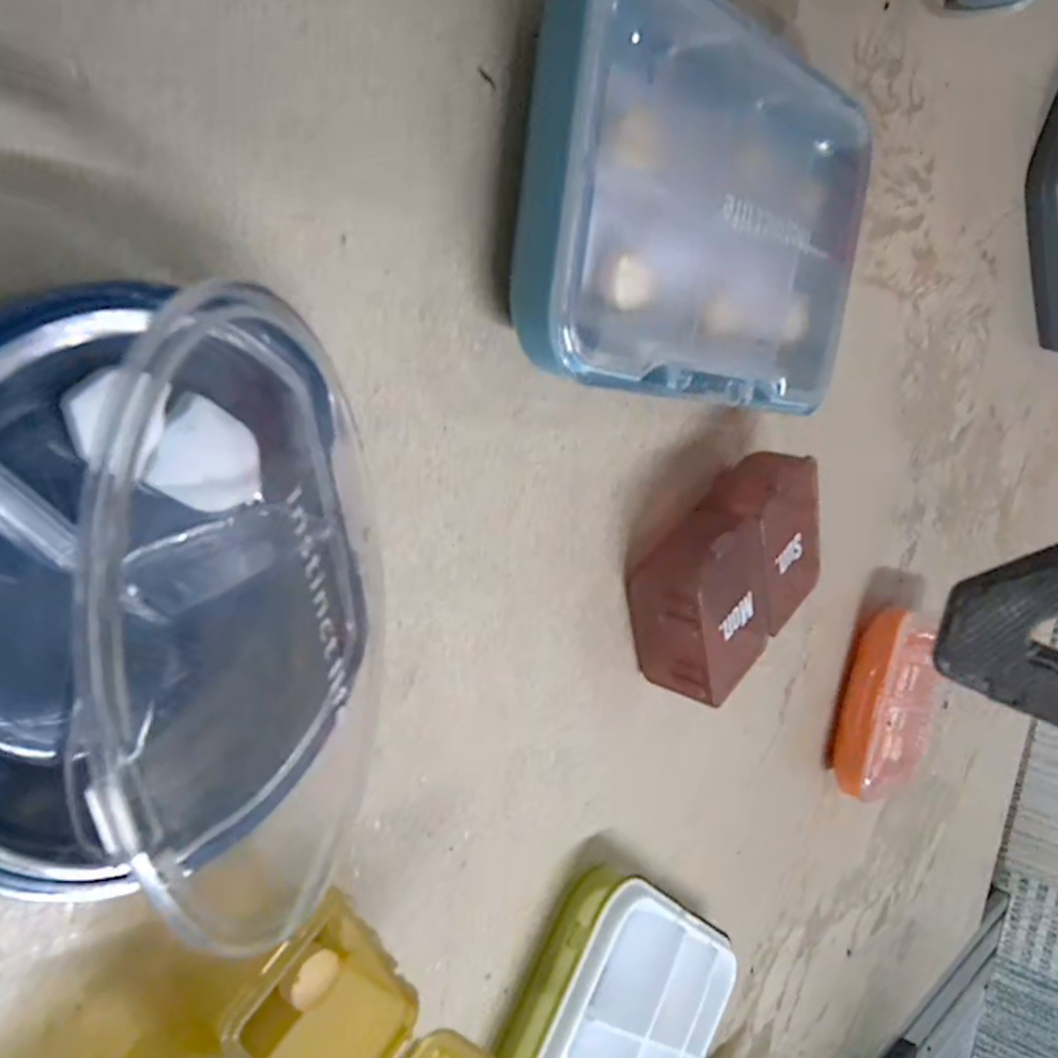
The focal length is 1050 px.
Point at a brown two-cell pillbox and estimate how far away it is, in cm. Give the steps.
Pixel: (725, 586)
Edges: (641, 673), (812, 459)
Size in pixels = √((812 - 641)² + (673 - 459)²) = 274 px
True size ≈ 6.4 cm
Distance = focal length × true size / size in pixels = 1050 × 6.4 / 274 = 24.5 cm
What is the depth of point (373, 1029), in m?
0.18
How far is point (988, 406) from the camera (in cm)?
44.0
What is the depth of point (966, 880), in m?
0.65
